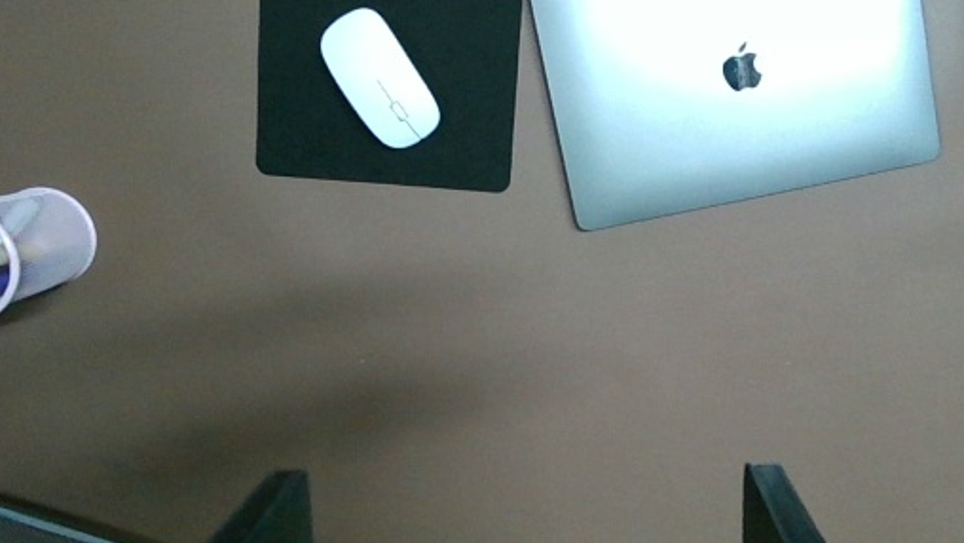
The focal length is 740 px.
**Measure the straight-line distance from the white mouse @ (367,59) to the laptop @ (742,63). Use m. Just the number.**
0.29

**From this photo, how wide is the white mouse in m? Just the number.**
0.06

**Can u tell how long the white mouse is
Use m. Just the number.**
0.11

